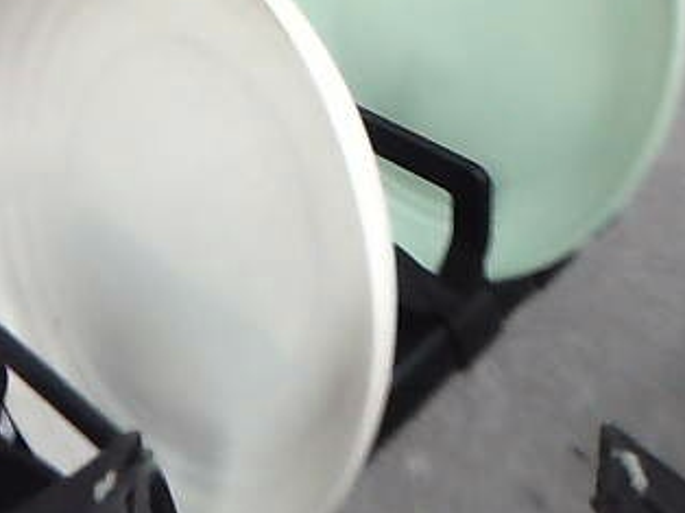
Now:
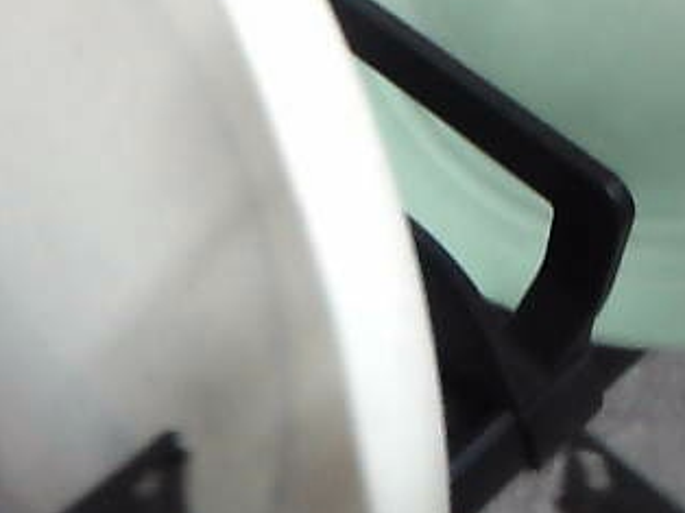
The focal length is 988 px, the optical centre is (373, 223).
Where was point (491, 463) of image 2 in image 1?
[434, 360]
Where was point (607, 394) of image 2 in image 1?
[507, 324]
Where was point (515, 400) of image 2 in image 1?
[447, 318]
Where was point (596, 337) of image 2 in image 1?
[486, 274]
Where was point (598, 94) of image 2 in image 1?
[476, 139]
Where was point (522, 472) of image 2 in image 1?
[457, 372]
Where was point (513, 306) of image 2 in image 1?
[439, 266]
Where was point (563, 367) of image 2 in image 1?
[473, 296]
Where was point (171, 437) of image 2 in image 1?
on the gripper
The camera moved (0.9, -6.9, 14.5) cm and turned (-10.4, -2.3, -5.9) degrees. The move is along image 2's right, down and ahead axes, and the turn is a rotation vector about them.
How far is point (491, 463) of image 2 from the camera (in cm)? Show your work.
Match in image 1: (434, 360)
Lens distortion: small
Without the rotation = (434, 360) rotated by (10.4, 2.3, 5.9) degrees = (468, 188)
Parallax in y = 188 - 463 = -275 px
Pixels from centre = 188 - 223 = -35 px
Depth = (focal length * move down - pixels from centre * move ahead) / parallax = (988 * (-6.9) - (-35) * 14.5) / (-275) = (-6817.2 - (-507.5)) / (-275) = -6309.7 / (-275) = 22.9 cm
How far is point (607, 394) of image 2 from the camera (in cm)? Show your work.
Match in image 1: (507, 324)
Lens distortion: small
Without the rotation = (507, 324) rotated by (10.4, 2.3, 5.9) degrees = (545, 160)
Parallax in y = 160 - 394 = -234 px
Pixels from centre = 160 - 223 = -63 px
Depth = (focal length * move down - pixels from centre * move ahead) / parallax = (988 * (-6.9) - (-63) * 14.5) / (-234) = (-6817.2 - (-913.5)) / (-234) = -5903.7 / (-234) = 25.2 cm
